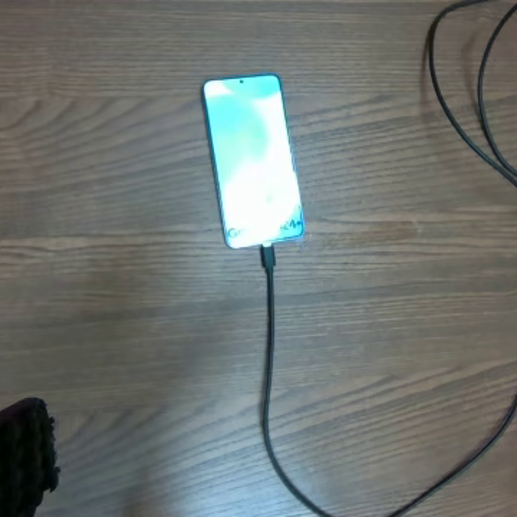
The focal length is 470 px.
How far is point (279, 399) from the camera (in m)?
0.452
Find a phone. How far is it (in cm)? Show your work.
Position in the image: (243, 99)
Endpoints: (240, 78), (266, 243)
Size in the image = sqrt((266 - 240)^2 + (243 - 78)^2) = 167 px
Physical size: about 15.6 cm
Distance = focal length * physical size / size in the image = 470 * 15.6 / 167 = 43.9 cm
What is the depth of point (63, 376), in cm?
41.4
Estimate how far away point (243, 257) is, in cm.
44.5
